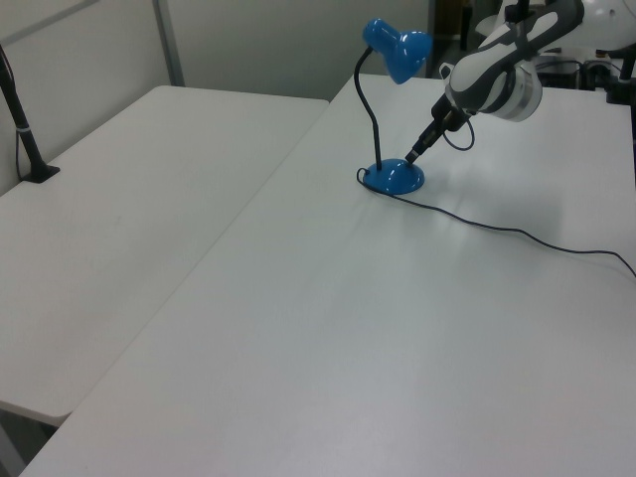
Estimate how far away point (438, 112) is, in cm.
124.9
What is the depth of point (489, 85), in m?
1.041
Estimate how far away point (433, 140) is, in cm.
130.1
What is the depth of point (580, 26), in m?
0.935
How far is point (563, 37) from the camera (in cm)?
95.3
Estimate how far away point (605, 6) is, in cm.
91.7
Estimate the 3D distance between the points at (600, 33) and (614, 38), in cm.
2.4
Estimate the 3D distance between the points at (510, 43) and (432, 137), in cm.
30.3
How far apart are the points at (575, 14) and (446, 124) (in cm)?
36.2
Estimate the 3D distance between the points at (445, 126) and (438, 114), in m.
0.029
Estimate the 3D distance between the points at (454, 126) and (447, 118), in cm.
2.5
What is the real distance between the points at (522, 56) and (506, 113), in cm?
13.8
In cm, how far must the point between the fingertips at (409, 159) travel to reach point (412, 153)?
2.8
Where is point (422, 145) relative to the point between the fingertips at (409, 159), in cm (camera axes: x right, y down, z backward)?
1.3, -1.7, 9.3
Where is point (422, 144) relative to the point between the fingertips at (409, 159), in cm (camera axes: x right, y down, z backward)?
1.2, -1.9, 9.7
